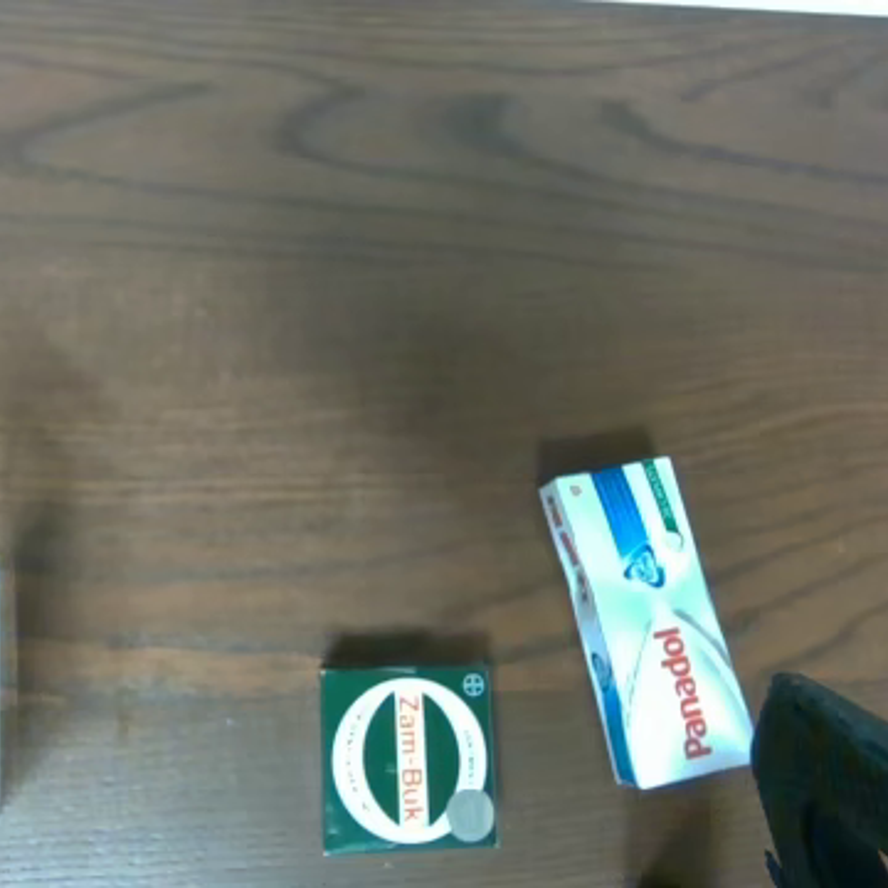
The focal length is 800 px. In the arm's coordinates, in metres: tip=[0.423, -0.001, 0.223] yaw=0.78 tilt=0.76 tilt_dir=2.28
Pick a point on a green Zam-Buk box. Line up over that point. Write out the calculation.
Green Zam-Buk box: at (405, 716)
Spot straight below the gripper: (315, 719)
Offset right in the image ≈ 0.033 m
Offset up in the image ≈ 0.002 m
Image right, in the arm's axes = (cos(yaw), sin(yaw)) = (cos(0.78), sin(0.78)) = (0.711, 0.703)
Image up, in the arm's axes = (-sin(yaw), cos(yaw)) = (-0.703, 0.711)
Move = offset right × image right + offset up × image up = 0.033 × (0.711, 0.703) + 0.002 × (-0.703, 0.711) = (0.022, 0.025) m
Target = tip + move = (0.423, -0.001) + (0.022, 0.025) = (0.445, 0.024) m
Distance to move = √(0.022² + 0.025²) = 0.033 m
Lined up before the move (within 0.02 m)? 0.033 ≥ 0.02, so no
